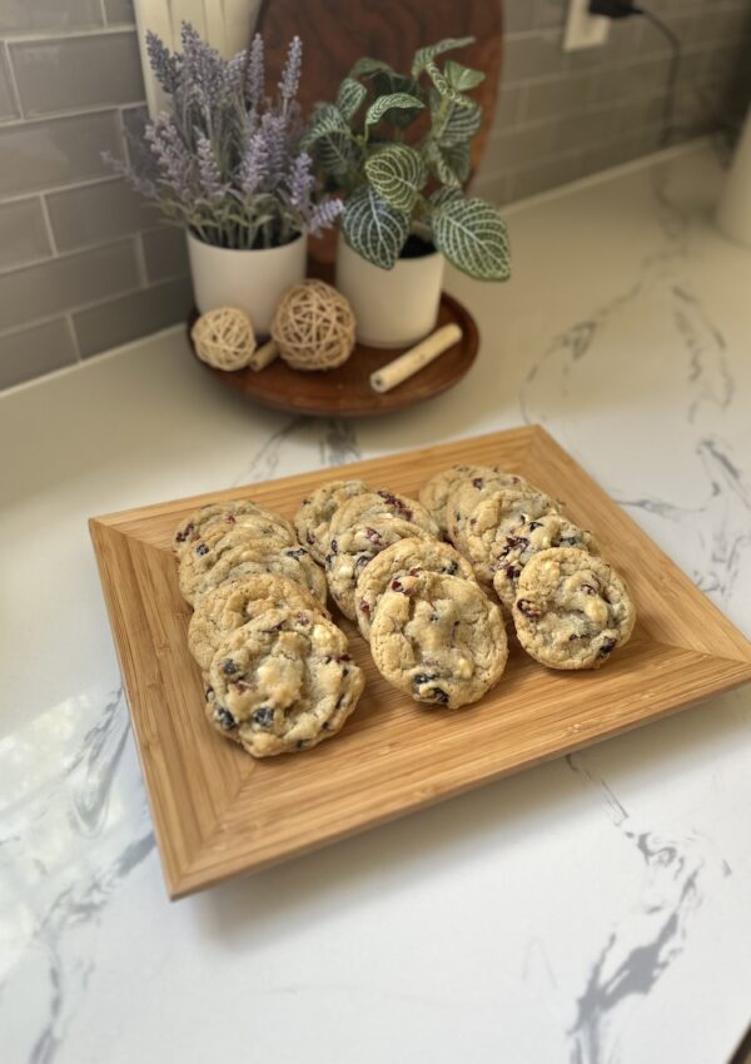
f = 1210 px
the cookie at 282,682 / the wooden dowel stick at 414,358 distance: 35.8 centimeters.
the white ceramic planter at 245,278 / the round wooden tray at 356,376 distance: 11.5 centimeters.
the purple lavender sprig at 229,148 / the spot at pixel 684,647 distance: 48.7 centimeters.
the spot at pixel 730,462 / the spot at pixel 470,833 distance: 42.2 centimeters.
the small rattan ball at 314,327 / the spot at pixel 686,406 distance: 33.2 centimeters.
